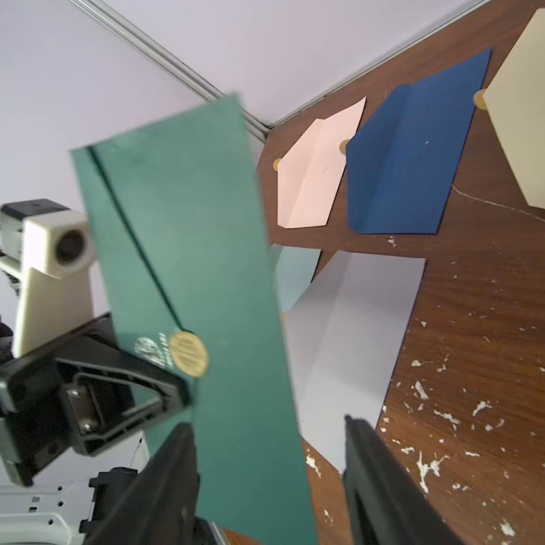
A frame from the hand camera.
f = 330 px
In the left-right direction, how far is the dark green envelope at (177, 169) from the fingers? 3.5 centimetres to the left to line up with the dark green envelope at (177, 169).
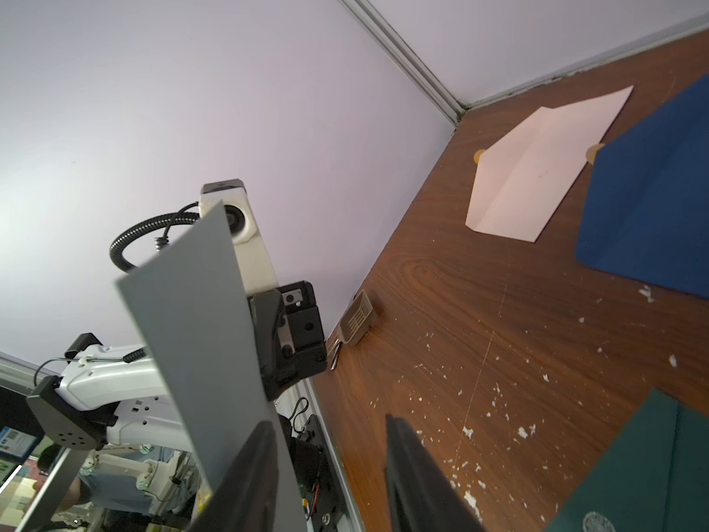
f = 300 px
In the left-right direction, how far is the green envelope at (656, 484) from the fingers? 25.9 centimetres to the right to line up with the green envelope at (656, 484).
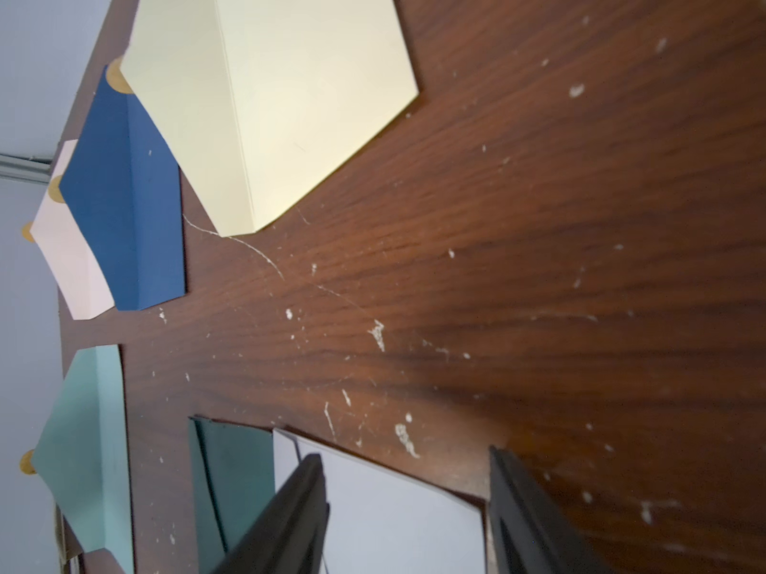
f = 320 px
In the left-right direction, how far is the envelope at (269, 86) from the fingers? 7.2 centimetres to the left to line up with the envelope at (269, 86).
